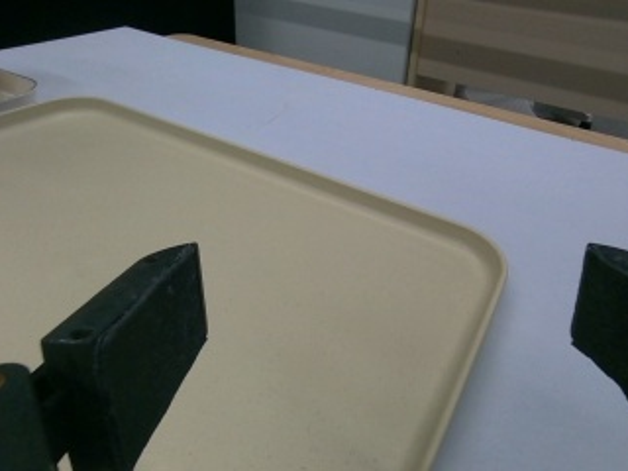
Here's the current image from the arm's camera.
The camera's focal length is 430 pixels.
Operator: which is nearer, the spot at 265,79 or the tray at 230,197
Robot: The tray at 230,197
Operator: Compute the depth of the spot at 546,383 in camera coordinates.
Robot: About 171 millimetres
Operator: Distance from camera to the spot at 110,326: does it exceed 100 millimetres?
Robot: No
